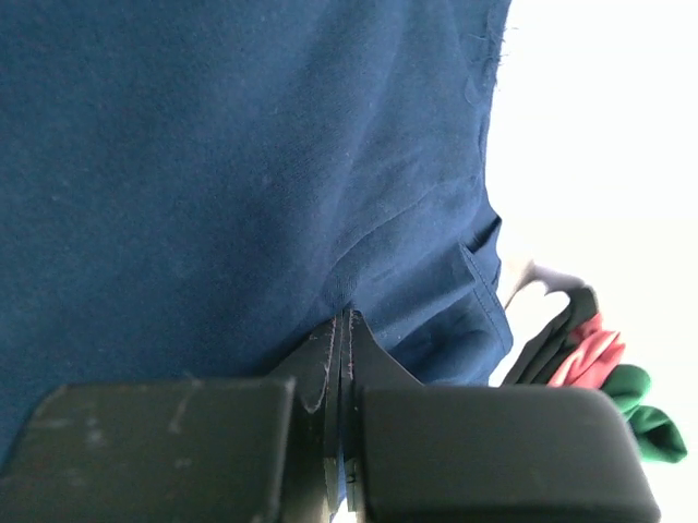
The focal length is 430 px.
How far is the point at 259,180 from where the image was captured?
0.105m

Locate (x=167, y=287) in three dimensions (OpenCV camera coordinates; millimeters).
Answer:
(-42, 6, 98)

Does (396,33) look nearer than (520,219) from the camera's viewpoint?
Yes

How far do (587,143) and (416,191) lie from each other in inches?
5.71

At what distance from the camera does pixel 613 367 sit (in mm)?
296

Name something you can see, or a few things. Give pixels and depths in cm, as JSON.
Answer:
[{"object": "navy t-shirt", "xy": [218, 163], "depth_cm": 9.7}]

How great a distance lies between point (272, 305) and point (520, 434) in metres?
0.091

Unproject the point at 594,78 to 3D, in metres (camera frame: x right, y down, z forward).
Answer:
(0.117, -0.088, 0.203)

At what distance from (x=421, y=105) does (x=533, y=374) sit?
0.780ft

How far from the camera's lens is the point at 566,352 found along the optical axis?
30.8 cm

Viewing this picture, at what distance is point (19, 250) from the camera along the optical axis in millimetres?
77

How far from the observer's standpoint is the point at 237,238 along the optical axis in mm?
106

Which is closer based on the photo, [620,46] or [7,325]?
[7,325]

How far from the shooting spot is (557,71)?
0.678 ft

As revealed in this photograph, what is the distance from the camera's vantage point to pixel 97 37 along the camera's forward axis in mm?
73

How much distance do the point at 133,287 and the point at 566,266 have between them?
317 mm

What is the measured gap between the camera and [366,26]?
113 mm

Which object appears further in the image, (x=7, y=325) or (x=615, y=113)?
(x=615, y=113)
